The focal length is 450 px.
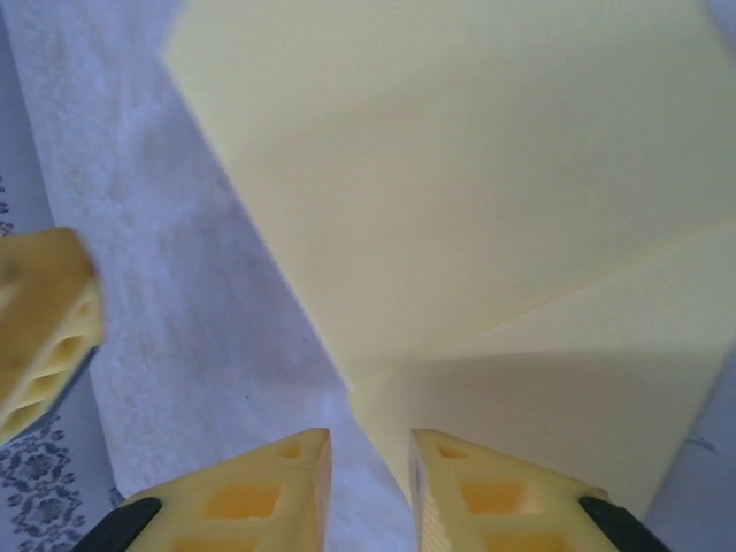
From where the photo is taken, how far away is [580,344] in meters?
0.09

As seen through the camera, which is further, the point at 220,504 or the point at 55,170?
the point at 55,170

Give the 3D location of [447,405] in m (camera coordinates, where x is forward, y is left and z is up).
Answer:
(0.120, -0.021, -0.033)

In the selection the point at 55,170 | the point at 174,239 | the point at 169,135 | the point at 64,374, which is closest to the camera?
the point at 64,374

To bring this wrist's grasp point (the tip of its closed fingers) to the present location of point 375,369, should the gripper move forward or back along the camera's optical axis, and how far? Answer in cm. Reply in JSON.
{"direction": "forward", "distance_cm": 4.7}

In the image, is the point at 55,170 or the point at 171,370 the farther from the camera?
the point at 55,170

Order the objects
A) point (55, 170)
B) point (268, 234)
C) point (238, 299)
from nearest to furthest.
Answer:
point (268, 234)
point (238, 299)
point (55, 170)

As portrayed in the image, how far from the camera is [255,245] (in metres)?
0.18

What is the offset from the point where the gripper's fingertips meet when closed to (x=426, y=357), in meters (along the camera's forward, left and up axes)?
(0.030, -0.015, 0.015)

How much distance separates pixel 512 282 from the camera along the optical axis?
99mm

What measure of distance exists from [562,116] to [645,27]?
1.8 centimetres

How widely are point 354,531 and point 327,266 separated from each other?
0.10 m

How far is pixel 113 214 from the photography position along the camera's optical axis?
0.33 metres

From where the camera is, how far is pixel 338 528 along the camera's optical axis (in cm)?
17.6

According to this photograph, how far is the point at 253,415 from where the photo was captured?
0.21 meters

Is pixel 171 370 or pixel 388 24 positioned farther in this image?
pixel 171 370

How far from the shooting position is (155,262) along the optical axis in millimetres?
279

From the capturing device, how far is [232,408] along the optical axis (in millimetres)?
233

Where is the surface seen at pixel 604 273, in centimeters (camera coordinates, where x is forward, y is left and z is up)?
(8.5, -4.4, 0.1)

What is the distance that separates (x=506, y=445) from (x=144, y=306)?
0.28 meters

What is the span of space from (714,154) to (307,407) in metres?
0.15

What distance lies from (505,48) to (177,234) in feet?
0.66

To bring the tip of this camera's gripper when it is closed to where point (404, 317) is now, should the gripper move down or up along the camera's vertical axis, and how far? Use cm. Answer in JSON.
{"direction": "up", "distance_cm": 2.5}

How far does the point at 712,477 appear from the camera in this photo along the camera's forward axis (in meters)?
0.08

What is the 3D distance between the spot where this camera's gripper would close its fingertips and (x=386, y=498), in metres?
0.07

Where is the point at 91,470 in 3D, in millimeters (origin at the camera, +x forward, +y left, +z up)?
(593, 367, -252)

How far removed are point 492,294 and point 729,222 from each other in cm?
4.6
